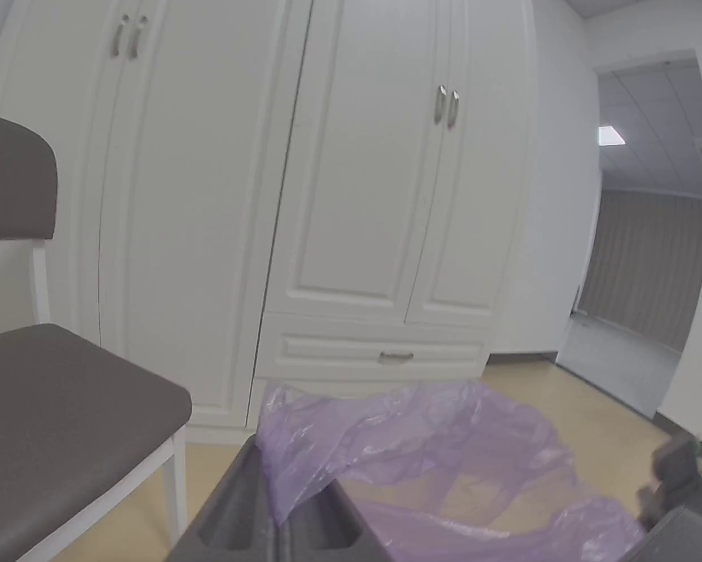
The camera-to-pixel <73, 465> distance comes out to 150 mm.
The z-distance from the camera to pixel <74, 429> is 184 mm.
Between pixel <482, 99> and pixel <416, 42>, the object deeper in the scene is pixel <482, 99>.
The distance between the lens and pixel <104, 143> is 441 mm.
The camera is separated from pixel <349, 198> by 688 mm.
